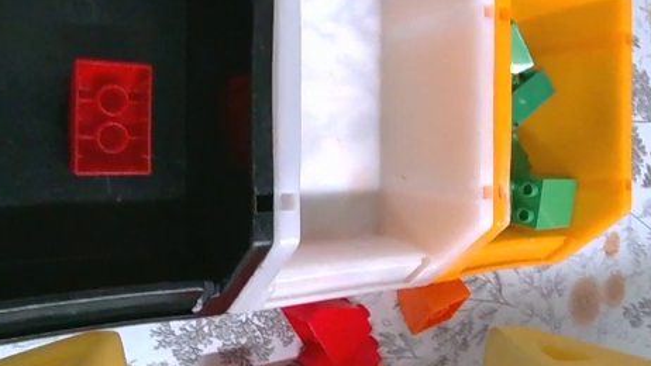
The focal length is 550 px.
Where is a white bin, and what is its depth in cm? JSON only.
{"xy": [336, 223], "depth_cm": 31.6}
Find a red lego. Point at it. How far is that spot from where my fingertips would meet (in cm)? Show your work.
Where the fingertips would meet: at (308, 353), depth: about 9.4 cm
Red lego: at (112, 116), depth: about 23.5 cm
Ahead = object depth - fingertip depth = 23.5 - 9.4 = 14.1 cm
Right of the fingertips: about -8.1 cm
Down from the fingertips: about -5.0 cm
Total distance = sqrt(ahead^2 + right^2 + down^2) = sqrt(14.1^2 + (-8.1)^2 + (-5.0)^2) = 17.0 cm
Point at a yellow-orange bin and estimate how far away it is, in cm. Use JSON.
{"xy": [582, 40], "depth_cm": 34.4}
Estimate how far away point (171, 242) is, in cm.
26.8
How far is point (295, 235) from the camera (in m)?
0.22
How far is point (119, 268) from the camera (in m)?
0.24
